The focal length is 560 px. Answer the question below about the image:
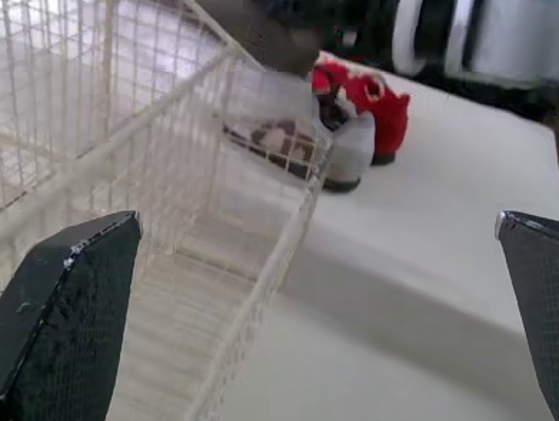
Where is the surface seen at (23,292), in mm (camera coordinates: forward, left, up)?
(68, 31, -10)

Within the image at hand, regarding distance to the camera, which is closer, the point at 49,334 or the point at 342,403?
the point at 49,334

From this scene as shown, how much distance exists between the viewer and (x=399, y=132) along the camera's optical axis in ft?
1.701

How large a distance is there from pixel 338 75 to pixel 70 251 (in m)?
0.505

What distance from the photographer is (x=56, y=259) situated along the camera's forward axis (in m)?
0.073

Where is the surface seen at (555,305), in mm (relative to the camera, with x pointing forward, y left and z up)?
(84, -41, -14)

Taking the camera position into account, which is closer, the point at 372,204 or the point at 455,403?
the point at 455,403

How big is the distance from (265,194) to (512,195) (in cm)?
25.2

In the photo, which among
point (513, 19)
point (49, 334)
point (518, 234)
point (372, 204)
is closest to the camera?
point (49, 334)

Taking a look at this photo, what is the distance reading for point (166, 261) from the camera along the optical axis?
358mm

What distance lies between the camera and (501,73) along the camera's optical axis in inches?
12.11

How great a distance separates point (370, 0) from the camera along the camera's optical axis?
32.5 cm

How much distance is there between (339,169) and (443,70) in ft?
0.494

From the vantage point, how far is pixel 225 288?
0.354 meters

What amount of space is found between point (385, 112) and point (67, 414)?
18.33 inches

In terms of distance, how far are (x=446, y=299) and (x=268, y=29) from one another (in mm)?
220

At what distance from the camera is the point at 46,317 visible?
64 millimetres

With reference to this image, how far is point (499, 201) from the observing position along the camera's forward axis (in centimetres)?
52.5

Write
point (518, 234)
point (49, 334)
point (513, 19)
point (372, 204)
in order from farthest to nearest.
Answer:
point (372, 204)
point (513, 19)
point (518, 234)
point (49, 334)

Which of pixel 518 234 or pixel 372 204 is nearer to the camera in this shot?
pixel 518 234

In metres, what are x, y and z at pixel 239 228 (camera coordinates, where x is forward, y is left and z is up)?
(0.400, 0.028, -0.012)

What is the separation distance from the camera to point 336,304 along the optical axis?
36.6 cm

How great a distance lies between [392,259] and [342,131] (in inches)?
4.33
